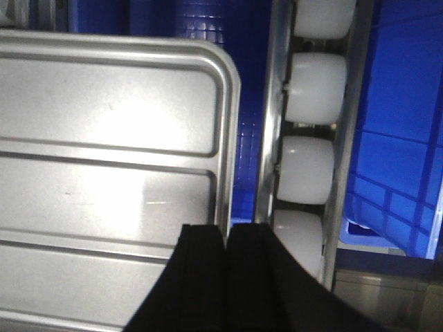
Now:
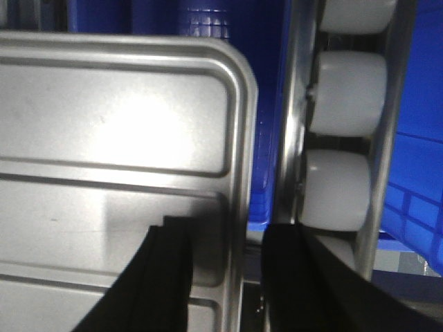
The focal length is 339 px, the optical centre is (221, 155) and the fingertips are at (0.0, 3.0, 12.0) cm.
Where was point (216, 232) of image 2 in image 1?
[206, 205]
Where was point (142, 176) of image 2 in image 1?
[143, 155]
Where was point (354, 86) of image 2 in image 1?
[319, 81]
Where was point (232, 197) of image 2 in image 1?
[220, 174]
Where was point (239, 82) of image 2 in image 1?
[225, 77]
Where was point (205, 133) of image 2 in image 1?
[198, 120]
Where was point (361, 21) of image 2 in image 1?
[326, 27]
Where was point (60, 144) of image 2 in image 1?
[74, 128]
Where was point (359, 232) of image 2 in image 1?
[326, 205]
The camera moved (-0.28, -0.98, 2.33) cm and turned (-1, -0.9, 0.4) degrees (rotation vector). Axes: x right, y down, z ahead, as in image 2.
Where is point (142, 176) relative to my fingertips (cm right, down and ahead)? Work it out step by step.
In image 1: (143, 155)
Lens distortion: small
Corrected for the turn = (143, 155) rotated by (1, 0.9, -0.4) degrees = (149, 150)
Parallax in y = 150 - 176 = -26 px
Pixels from centre = 150 - 155 = -5 px
Depth = (focal length * move down - pixels from centre * move ahead) / parallax = (339 * (-0.98) - (-5) * 2.33) / (-26) = (-332.22 - (-11.65)) / (-26) = -320.57 / (-26) = 12.3 cm
Right of the camera = (x - centre x) * depth / focal length = (142 - 221) * 12.3 / 339 = -2.9 cm
Down from the camera = (y - centre y) * depth / focal length = (176 - 155) * 12.3 / 339 = 0.8 cm
Offset = (right, down, depth) - fingertips = (-2.9, 0.8, 12.3) - (0.0, 3.0, 12.0) = (-2.9, -2.2, 0.3) cm
Would the fingertips close on that exact spot? no
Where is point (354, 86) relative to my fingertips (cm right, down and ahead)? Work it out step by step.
In image 1: (319, 81)
Lens distortion: small
Corrected for the turn = (319, 81) rotated by (1, 0.9, -0.4) degrees = (325, 74)
Parallax in x = 325 - 354 = -29 px
Pixels from centre = 325 - 221 = 104 px
Depth = (focal length * move right - pixels from centre * move ahead) / parallax = (339 * (-0.28) - 104 * 2.33) / (-29) = (-94.92 - 242.32) / (-29) = -337.24 / (-29) = 11.6 cm
Right of the camera = (x - centre x) * depth / focal length = (354 - 221) * 11.6 / 339 = 4.6 cm
Down from the camera = (y - centre y) * depth / focal length = (86 - 155) * 11.6 / 339 = -2.4 cm
Offset = (right, down, depth) - fingertips = (4.6, -2.4, 11.6) - (0.0, 3.0, 12.0) = (4.6, -5.4, -0.4) cm
Would the fingertips close on that exact spot? no
